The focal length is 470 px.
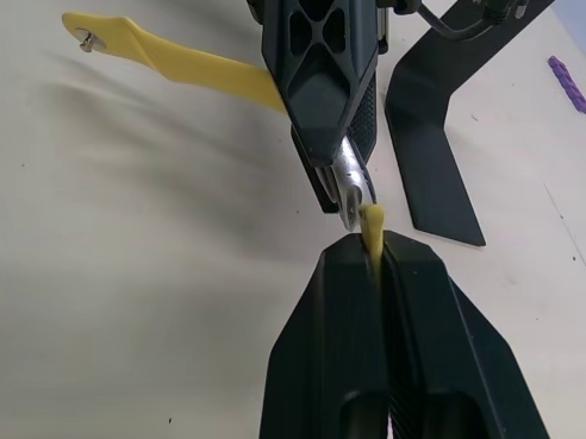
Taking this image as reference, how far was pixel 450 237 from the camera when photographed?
26.1cm

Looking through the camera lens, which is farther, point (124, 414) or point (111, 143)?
point (111, 143)

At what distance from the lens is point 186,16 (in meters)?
0.243

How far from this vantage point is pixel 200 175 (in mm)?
193

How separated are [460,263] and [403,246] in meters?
0.188

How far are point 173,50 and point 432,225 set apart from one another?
173 mm

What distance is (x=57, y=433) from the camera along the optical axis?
127mm

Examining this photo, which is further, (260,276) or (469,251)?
(469,251)

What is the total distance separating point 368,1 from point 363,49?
0.043 feet

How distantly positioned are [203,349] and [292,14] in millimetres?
106

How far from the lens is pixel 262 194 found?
0.672 ft

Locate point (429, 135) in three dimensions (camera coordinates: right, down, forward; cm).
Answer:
(9.1, -5.6, 30.6)

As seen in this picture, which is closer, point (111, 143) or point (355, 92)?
point (355, 92)

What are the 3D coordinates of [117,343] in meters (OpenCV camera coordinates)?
(-0.052, 0.037, 0.145)

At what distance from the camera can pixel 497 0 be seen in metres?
0.166

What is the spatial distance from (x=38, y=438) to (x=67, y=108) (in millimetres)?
112

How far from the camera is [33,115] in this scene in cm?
16.9

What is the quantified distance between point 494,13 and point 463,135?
175mm

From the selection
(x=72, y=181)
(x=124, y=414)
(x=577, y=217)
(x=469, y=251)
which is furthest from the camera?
(x=577, y=217)

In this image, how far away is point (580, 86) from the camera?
1.990 feet

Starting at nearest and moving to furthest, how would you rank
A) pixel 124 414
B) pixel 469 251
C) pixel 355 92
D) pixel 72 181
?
1. pixel 355 92
2. pixel 124 414
3. pixel 72 181
4. pixel 469 251

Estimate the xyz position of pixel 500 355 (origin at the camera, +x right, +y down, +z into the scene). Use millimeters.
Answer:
(30, 19, 66)

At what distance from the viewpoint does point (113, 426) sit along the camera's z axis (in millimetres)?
134
